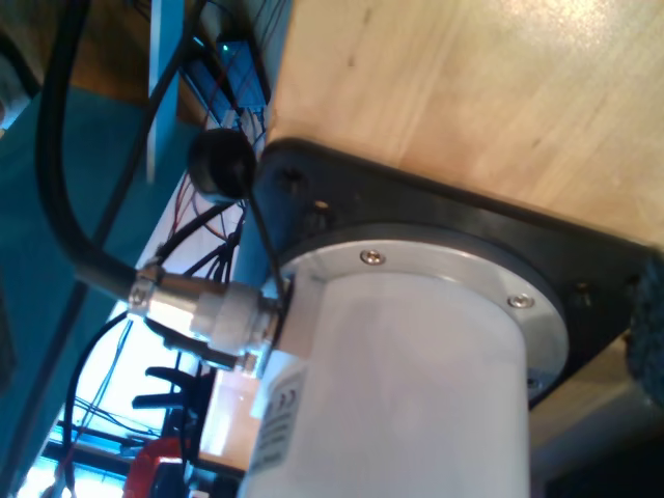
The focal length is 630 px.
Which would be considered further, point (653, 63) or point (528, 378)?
point (528, 378)

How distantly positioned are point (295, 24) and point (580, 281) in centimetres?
13.1

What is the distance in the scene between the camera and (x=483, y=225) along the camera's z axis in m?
0.209

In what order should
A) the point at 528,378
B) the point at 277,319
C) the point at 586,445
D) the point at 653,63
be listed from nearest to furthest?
the point at 653,63 → the point at 277,319 → the point at 528,378 → the point at 586,445

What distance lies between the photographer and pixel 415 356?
0.199 metres

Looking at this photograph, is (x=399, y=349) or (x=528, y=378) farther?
(x=528, y=378)

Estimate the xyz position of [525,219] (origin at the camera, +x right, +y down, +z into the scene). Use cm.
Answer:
(6.4, -1.1, 20.6)

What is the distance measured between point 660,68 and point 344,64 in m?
0.083

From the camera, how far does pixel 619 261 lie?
21.2 centimetres

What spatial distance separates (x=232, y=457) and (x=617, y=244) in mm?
297

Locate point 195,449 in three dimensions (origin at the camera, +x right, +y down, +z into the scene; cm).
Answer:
(-8.8, 13.0, 41.8)

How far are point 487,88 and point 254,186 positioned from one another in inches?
3.23

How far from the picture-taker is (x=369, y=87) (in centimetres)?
18.4

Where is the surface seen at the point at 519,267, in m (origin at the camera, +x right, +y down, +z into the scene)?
(0.065, 0.005, 0.216)

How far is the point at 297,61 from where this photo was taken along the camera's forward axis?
182mm

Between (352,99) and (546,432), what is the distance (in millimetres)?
218

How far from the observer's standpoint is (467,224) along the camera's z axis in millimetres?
210

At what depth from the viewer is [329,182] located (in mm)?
207

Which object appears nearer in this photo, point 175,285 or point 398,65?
point 398,65

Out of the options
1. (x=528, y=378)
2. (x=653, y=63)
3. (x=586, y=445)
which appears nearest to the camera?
(x=653, y=63)

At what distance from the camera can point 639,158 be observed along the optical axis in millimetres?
186

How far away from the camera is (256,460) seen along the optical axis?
0.201 metres

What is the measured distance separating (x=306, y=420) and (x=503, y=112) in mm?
108
